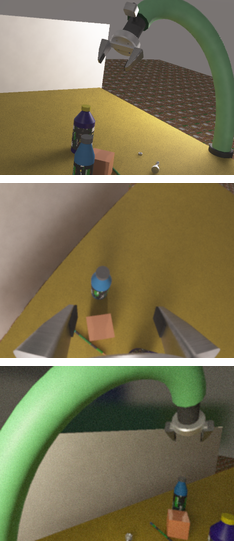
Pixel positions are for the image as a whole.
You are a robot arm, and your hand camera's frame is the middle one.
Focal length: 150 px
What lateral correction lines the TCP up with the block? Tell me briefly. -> 2.7 cm left, approximately.
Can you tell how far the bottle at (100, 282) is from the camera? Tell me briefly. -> Maybe 34.0 cm.
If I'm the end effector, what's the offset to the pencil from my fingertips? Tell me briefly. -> Looks like 5.9 cm left, 27.0 cm down and 17.7 cm forward.
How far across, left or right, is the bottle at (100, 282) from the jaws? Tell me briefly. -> 2.4 cm left, more or less.
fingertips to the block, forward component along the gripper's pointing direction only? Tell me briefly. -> Roughly 17.4 cm.
